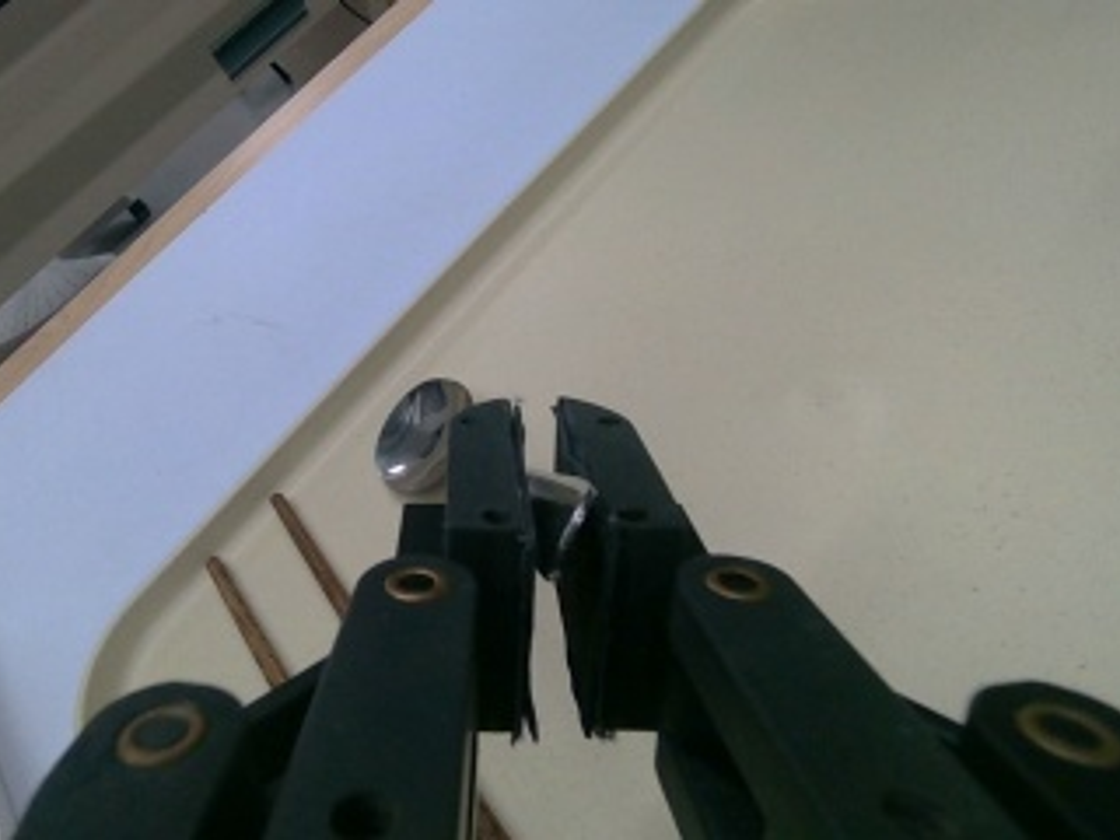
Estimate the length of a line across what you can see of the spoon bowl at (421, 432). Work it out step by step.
Real span ~ 3.6 cm
Edge pixels: (400, 493), (437, 380)
Span in the image = sqrt((437 - 400)**2 + (493 - 380)**2) = 119 px
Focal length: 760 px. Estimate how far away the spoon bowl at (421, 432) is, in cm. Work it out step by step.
Distance from the camera = focal length * real span / span in the image = 760 * 3.6 / 119 = 23.0 cm
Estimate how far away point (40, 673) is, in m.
0.247
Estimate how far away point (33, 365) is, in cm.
44.0
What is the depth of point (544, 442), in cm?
21.2
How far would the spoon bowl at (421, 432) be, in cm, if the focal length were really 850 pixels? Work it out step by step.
Distance from the camera = focal length * real span / span in the image = 850 * 3.6 / 119 = 25.7 cm
